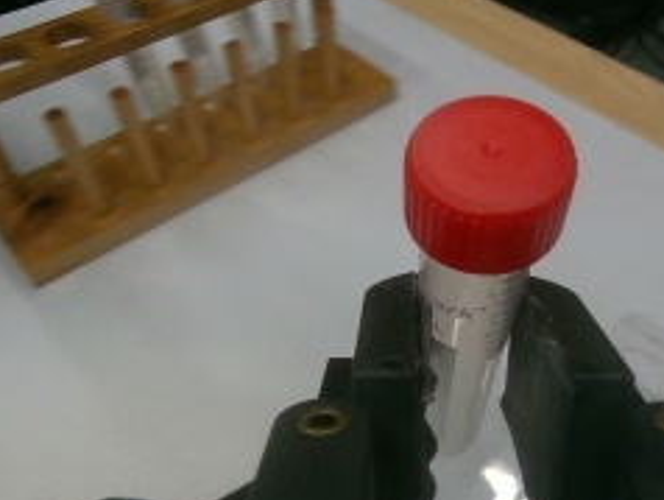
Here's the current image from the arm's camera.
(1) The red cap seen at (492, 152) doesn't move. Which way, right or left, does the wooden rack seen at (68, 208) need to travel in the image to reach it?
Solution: right
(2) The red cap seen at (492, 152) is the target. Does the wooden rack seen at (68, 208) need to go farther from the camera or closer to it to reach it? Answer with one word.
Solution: closer
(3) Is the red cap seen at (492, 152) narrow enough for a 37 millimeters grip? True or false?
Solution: true
